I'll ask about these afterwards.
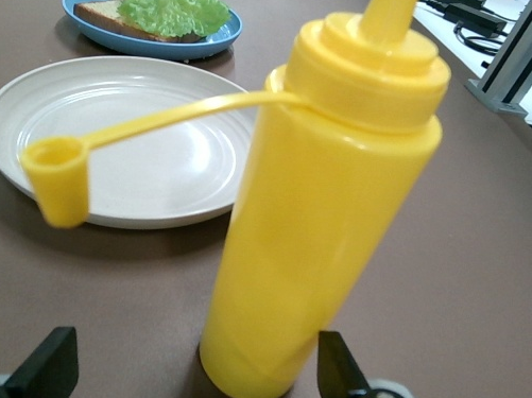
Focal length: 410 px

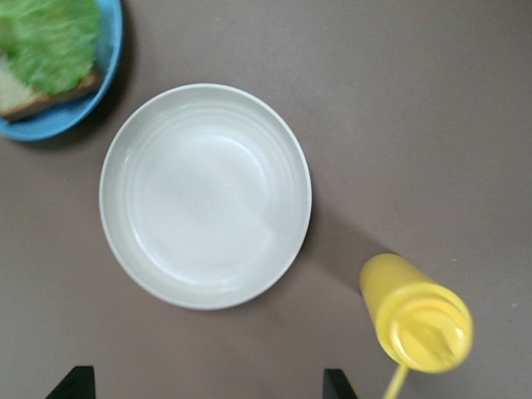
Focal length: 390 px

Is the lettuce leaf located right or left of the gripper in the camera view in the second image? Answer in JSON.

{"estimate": "left"}

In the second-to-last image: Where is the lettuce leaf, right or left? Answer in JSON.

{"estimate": "left"}

